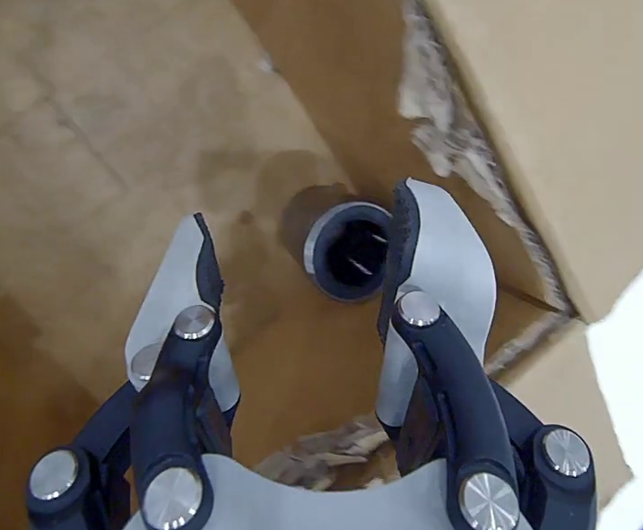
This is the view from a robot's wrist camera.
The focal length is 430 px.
Depth of the point at x=283, y=123 from the viewer, in cm? No need to be exact. 25 centimetres
What's the 3D distance the point at x=150, y=228 to the point at x=10, y=138, in cm? No need to be exact. 8 centimetres
Would you say the point at x=268, y=331 lies more than 10 centimetres from where the camera is? True or false? true
